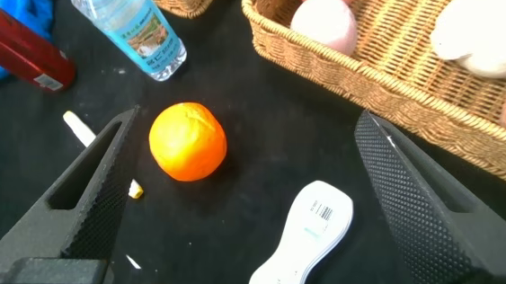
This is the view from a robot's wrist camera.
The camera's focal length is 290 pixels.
Input: Judging by the image, how wide do you think the orange near (187, 141) is?
Output: Around 7.4 centimetres across.
Input: At what distance from the camera does the orange near (187, 141) appear?
Output: Around 25.6 centimetres.
